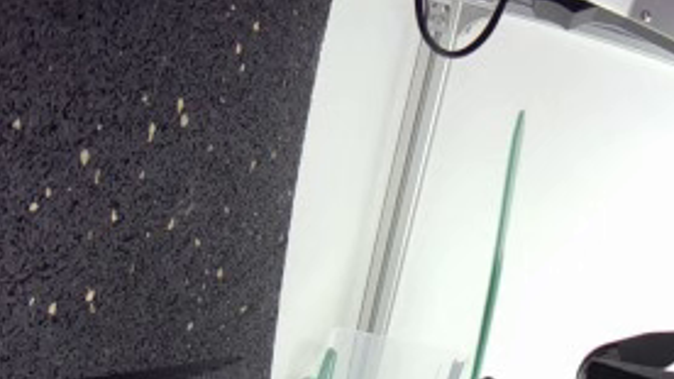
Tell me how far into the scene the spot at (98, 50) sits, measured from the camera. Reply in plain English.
The spot at (98, 50) sits about 176 millimetres away.
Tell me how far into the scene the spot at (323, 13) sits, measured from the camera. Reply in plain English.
About 341 millimetres.
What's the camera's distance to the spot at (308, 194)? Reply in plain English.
Roughly 461 millimetres.
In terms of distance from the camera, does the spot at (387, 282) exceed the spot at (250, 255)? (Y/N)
Y
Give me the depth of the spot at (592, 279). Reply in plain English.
The spot at (592, 279) sits about 708 millimetres away.
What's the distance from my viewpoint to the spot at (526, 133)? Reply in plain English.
About 695 millimetres.
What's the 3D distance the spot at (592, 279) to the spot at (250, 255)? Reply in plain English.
It's about 553 millimetres.
